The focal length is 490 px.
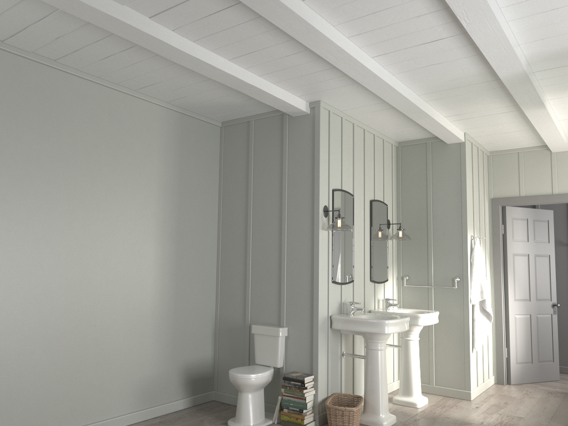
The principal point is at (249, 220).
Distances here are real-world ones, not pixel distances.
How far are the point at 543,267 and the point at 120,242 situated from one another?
5.14 meters

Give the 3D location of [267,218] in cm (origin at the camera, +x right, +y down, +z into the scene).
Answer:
(17, -2, 458)

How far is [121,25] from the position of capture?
2847 mm

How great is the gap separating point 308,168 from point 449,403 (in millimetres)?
2748

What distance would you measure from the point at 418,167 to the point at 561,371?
3510mm

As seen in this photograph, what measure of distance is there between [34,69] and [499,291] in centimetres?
541

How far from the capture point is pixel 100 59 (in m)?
3.56

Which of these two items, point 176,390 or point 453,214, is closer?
point 176,390

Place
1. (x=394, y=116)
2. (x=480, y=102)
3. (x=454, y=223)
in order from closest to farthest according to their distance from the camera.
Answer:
1. (x=480, y=102)
2. (x=394, y=116)
3. (x=454, y=223)

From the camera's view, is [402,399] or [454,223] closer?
[402,399]

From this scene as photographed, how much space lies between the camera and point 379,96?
391 cm

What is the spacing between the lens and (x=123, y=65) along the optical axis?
3656 millimetres

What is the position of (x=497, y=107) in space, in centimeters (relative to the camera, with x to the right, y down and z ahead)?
(224, -102, 442)

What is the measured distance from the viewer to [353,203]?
4720 mm

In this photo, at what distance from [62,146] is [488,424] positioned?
4.18m

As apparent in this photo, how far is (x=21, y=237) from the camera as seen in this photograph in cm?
337

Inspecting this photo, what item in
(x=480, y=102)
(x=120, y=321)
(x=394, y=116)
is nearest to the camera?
(x=120, y=321)

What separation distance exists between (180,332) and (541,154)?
4560 mm

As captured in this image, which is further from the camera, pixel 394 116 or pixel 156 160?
pixel 394 116

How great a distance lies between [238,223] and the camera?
480 centimetres

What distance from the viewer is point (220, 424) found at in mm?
4075

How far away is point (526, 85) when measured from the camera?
3627 mm

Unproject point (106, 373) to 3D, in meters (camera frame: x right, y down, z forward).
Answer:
(-1.13, 1.20, 3.86)
